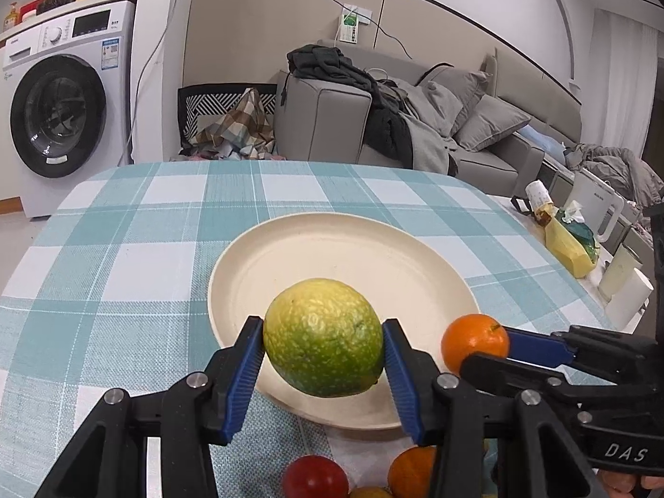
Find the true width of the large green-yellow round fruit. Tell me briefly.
Maybe 4.4 cm.
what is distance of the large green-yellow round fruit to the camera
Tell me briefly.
About 9.5 cm from the camera.
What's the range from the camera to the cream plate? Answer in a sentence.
It's roughly 24.6 cm from the lens.
